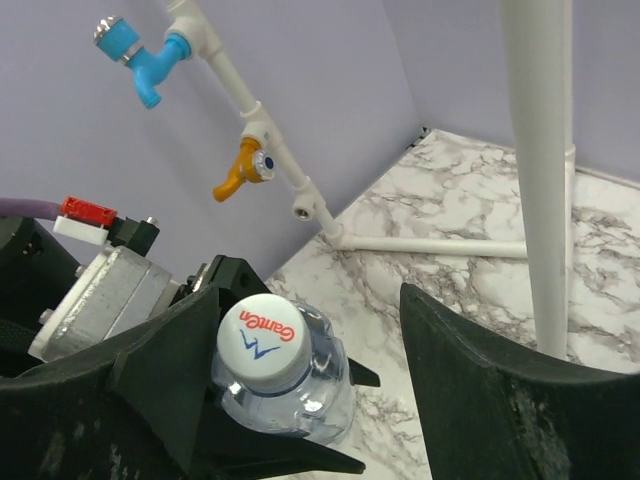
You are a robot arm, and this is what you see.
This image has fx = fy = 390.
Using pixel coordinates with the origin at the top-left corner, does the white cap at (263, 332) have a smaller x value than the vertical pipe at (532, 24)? yes
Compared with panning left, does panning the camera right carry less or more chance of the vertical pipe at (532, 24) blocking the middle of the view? more
